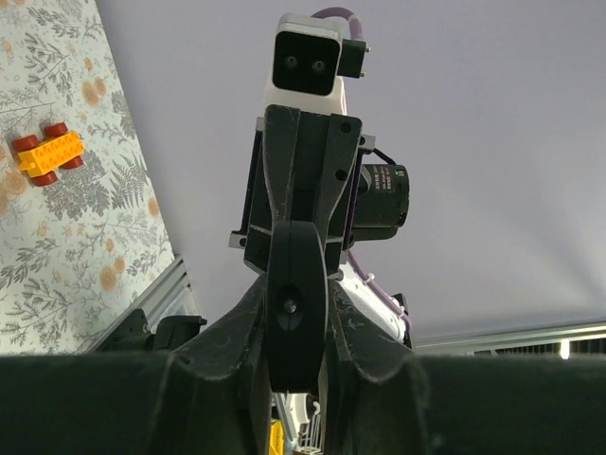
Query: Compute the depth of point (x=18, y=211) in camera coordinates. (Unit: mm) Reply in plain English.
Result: About 491 millimetres.
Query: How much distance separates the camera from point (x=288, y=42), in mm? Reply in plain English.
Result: About 258 millimetres.
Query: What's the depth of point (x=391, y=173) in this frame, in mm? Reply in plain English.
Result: Depth: 347 millimetres.
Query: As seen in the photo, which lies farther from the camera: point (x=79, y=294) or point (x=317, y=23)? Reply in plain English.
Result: That's point (x=79, y=294).
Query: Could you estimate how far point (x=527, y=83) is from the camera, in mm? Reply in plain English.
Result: Estimated at 723 millimetres.
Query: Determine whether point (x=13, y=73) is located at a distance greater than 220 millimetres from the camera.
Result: Yes.
